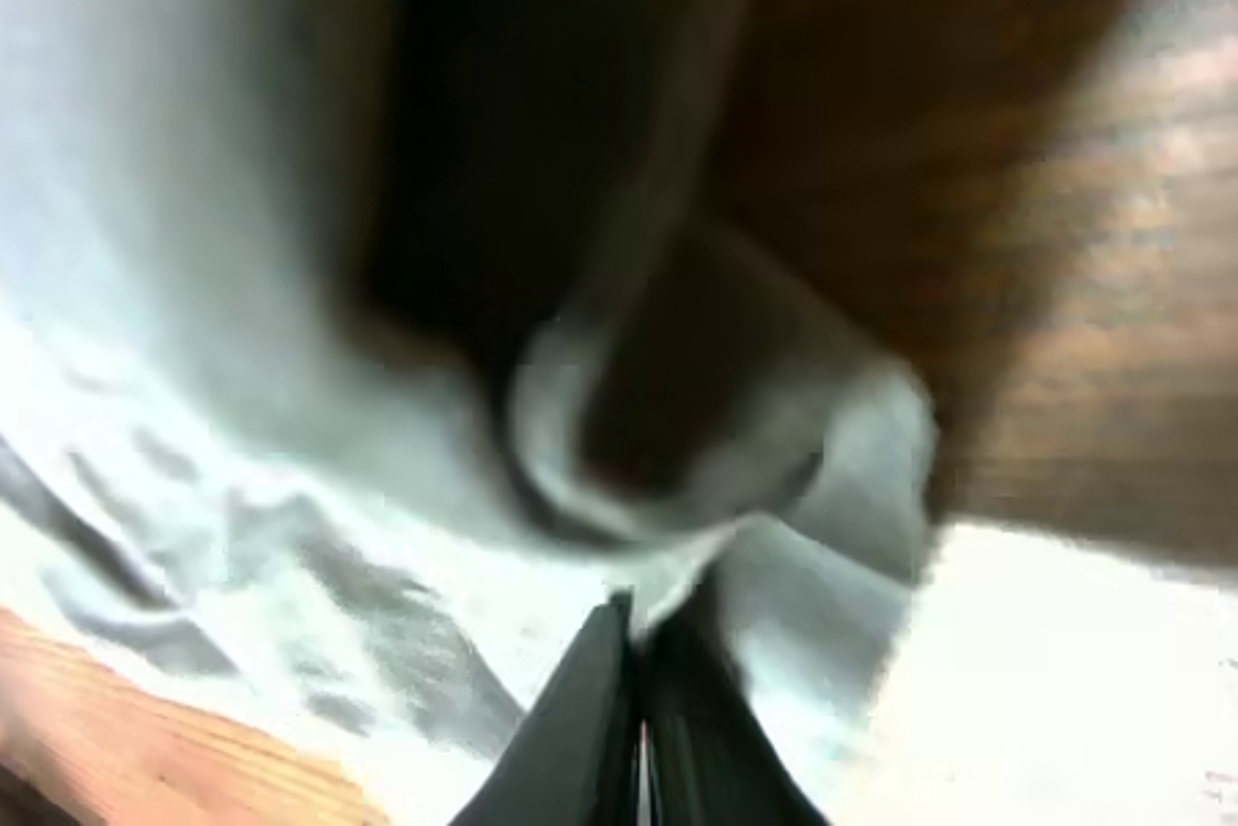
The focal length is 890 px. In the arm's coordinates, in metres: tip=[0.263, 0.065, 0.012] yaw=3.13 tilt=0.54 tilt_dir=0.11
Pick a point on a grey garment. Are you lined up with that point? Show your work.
Grey garment: at (369, 391)
Spot straight below the gripper: (719, 550)
Error right in the image ≈ -0.049 m
Error up in the image ≈ 0.010 m
Image right, in the arm's axes = (cos(yaw), sin(yaw)) = (cos(3.13), sin(3.13)) = (-1.000, 0.012)
Image up, in the arm's axes = (-sin(yaw), cos(yaw)) = (-0.012, -1.000)
Move = error right · image right + error up · image up = -0.049 · (-1.000, 0.012) + 0.010 · (-0.012, -1.000) = (0.049, -0.011) m
Target = tip + move = (0.263, 0.065) + (0.049, -0.011) = (0.312, 0.054) m
Length of the move = √(0.049² + (-0.011)²) = 0.050 m
Lined up (within 0.02 m)? 0.050 ≥ 0.02, so no
